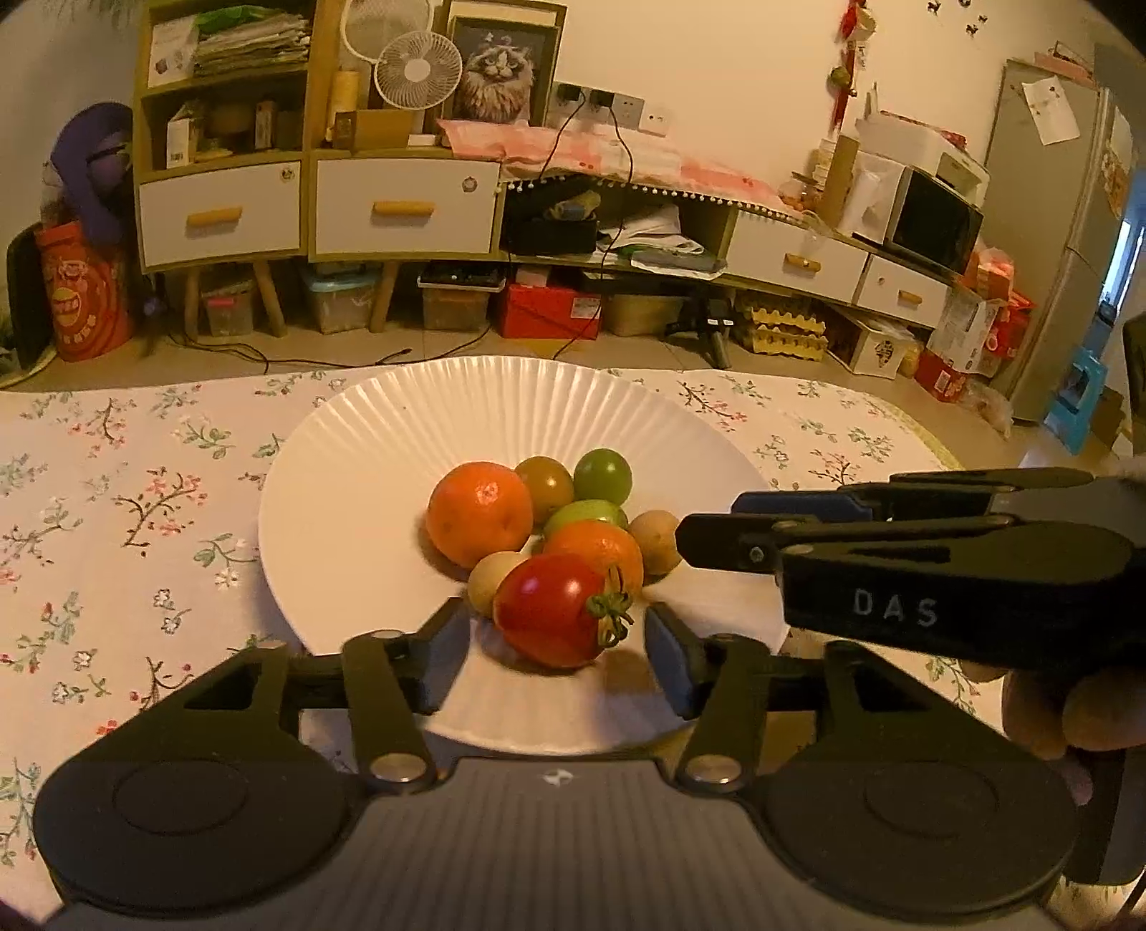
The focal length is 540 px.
- the white plate or the red tomato farther away: the white plate
- the red tomato width: 36 millimetres
